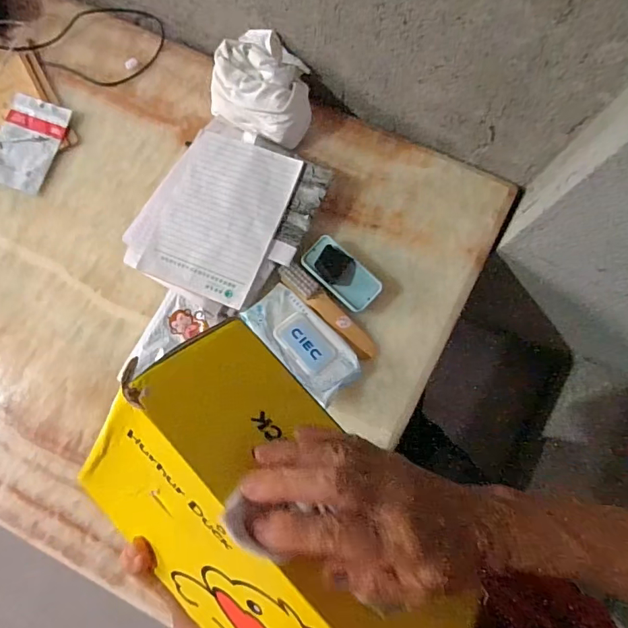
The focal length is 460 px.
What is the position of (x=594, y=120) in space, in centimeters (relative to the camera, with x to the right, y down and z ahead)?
(34.8, -24.0, 59.6)

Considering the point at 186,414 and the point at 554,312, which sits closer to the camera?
the point at 186,414

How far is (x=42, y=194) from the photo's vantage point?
31.64 inches

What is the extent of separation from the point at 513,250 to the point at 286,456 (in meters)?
0.622

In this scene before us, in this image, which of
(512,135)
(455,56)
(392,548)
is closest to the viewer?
(392,548)

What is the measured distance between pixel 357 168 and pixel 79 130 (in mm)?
501

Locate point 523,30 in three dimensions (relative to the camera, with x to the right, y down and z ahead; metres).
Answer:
(0.237, -0.320, 0.544)

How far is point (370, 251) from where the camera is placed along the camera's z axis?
775 mm

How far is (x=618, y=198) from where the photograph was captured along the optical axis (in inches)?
20.84

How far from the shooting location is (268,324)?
70.8 cm

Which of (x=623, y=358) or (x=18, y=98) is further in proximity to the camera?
(x=623, y=358)

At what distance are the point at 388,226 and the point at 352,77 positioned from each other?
23.8 cm

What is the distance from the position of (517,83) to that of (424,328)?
35.5 centimetres

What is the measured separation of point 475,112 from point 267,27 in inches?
13.54

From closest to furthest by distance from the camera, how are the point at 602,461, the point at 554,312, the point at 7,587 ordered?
1. the point at 554,312
2. the point at 602,461
3. the point at 7,587

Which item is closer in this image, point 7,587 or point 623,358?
point 623,358

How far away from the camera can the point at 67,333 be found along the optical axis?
75.3 cm

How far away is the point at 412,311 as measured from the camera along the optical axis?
0.753 meters

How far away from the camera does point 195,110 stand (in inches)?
32.91

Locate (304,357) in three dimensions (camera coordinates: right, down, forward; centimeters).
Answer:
(-1.5, 6.7, 69.9)

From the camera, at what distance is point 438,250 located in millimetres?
761

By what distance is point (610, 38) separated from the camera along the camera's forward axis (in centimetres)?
50.7

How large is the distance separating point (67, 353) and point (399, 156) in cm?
64.8
